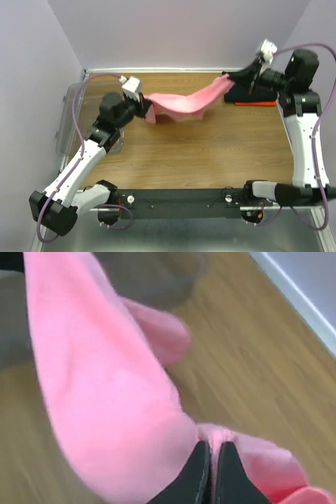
Between the spot at (193, 294) and the spot at (134, 446), the greater distance from the camera belongs to the spot at (193, 294).
From the lens, the spot at (191, 484) is about 10.4 cm away.
For the spot at (7, 495) versus the spot at (284, 317), closer to the camera is the spot at (7, 495).
Taking depth into account, the spot at (7, 495) and the spot at (303, 373) are 45.8 cm apart.
The depth of the spot at (303, 373) is 69.7 cm.
The spot at (206, 362) appears at a camera distance of 70.1 cm.
